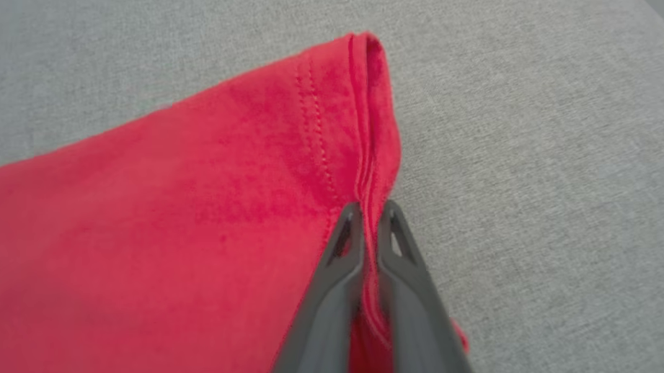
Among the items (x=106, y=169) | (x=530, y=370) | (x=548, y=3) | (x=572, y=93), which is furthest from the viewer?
(x=548, y=3)

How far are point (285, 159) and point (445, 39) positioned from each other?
0.121m

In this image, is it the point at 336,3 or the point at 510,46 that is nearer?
the point at 510,46

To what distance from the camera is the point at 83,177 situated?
148mm

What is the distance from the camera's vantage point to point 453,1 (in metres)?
0.203

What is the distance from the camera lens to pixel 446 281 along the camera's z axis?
13.7 cm

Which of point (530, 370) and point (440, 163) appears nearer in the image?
point (530, 370)

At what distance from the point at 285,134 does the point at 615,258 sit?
0.139m

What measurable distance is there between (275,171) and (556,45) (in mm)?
168

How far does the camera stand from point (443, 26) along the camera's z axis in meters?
0.194

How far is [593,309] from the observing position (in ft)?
0.420

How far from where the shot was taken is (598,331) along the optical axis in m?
0.125

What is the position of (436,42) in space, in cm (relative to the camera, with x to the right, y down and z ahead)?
(5.7, -7.8, 18.8)

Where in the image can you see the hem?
[368,140]

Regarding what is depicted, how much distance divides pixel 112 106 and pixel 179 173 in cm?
7.6

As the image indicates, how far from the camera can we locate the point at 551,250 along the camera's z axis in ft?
0.454

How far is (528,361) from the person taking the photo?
12.4cm

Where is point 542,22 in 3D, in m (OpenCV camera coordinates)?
(0.120, -0.093, 0.192)
